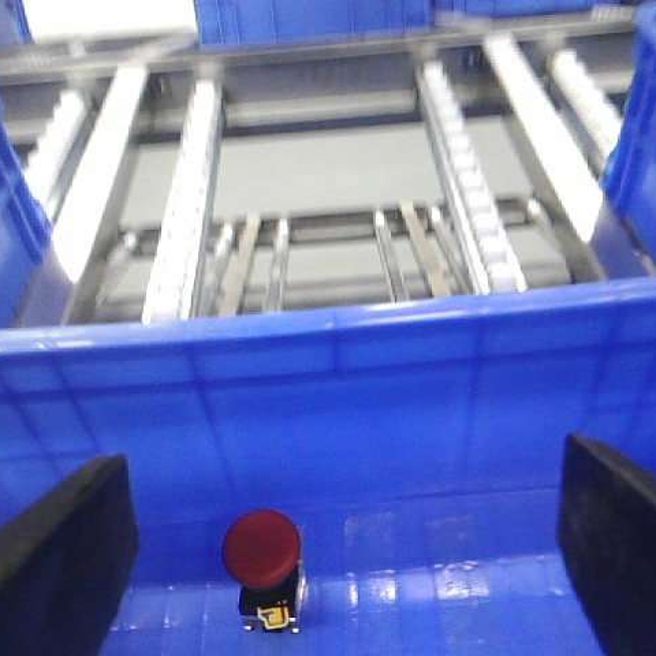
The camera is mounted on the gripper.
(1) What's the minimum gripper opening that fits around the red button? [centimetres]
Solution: 3.8 cm
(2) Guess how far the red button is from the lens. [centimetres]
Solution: 33.3 cm
